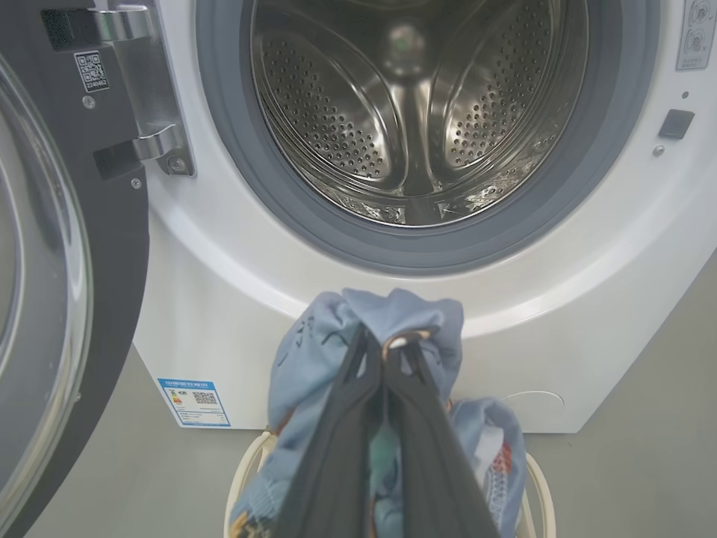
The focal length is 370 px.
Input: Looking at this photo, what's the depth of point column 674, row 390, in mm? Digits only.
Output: 582
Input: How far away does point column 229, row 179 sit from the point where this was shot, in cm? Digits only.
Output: 30.3
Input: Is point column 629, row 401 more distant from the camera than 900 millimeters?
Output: No
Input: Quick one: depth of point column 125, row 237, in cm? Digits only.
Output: 25.6
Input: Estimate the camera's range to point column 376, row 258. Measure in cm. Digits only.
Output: 35.2
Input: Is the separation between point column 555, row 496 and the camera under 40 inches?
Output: Yes
